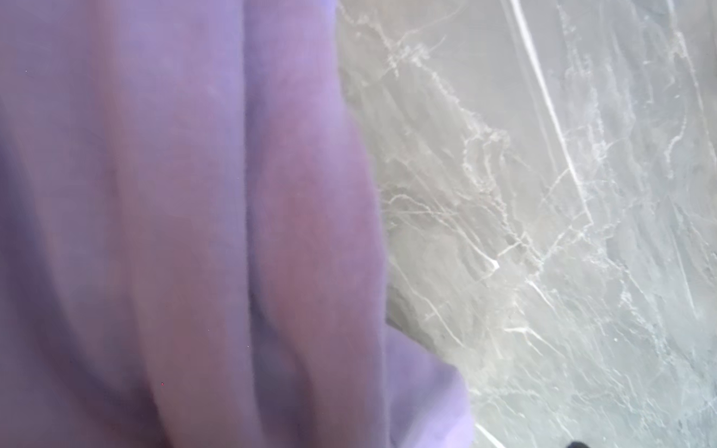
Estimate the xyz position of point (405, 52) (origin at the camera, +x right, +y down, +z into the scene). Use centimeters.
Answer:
(1.9, -6.0, 14.4)

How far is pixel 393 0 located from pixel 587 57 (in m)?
0.113

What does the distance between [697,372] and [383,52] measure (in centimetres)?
28.4

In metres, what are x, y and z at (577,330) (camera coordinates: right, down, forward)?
(0.115, 0.052, 0.178)

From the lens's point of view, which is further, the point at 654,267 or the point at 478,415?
the point at 654,267

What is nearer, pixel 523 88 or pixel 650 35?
pixel 523 88

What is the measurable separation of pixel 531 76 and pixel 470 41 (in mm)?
37

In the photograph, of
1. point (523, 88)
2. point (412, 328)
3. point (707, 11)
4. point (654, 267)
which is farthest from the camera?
point (707, 11)

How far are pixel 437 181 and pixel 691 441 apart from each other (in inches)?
10.24

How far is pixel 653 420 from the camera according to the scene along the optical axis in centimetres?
20.4

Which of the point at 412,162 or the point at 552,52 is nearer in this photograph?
the point at 412,162

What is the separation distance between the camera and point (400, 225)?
140 millimetres

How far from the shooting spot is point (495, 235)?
158 mm

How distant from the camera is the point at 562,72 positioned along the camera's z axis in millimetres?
178

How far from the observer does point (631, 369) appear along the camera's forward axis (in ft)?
0.643

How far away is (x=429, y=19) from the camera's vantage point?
14.8 cm

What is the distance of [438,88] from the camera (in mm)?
149

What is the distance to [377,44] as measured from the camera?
0.139 metres

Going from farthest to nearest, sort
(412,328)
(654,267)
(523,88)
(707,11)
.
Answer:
(707,11)
(654,267)
(523,88)
(412,328)

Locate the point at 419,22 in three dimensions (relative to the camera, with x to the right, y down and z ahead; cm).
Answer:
(2.4, -7.2, 14.6)

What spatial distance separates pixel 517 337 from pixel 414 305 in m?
0.059

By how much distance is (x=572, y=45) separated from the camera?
181mm

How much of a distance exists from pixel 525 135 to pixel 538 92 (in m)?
0.021
